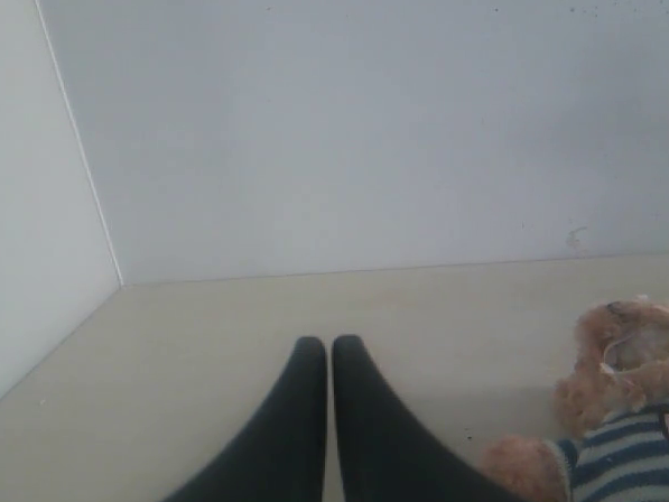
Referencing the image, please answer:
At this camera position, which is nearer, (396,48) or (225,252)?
(396,48)

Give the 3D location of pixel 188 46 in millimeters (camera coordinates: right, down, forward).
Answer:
(-159, -224, 598)

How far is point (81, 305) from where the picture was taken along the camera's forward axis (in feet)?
2.159

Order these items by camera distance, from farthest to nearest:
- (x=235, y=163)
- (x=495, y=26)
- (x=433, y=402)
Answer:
(x=235, y=163) > (x=495, y=26) > (x=433, y=402)

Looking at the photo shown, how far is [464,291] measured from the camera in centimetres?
63.0

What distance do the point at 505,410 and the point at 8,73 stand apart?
56.4cm

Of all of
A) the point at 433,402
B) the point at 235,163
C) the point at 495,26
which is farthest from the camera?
the point at 235,163

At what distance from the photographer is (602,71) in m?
0.573

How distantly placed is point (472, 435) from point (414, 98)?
0.354 meters

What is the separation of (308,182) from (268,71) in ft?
0.441

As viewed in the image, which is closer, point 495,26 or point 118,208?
point 495,26

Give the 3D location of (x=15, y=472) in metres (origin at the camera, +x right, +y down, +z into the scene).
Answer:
(-0.251, 0.174, 0.440)

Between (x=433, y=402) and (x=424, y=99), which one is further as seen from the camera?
(x=424, y=99)

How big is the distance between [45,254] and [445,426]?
0.452m

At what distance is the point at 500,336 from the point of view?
0.540m

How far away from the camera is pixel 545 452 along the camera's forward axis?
317 mm

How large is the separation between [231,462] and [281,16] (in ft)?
1.882

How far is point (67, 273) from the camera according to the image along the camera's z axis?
2.086ft

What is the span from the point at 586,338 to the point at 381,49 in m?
0.359

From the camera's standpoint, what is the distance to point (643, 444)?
299 mm

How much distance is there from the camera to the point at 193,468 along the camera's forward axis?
422mm

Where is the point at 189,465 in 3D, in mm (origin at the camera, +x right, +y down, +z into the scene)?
(-109, 162, 425)

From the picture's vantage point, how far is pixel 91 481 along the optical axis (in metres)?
0.421
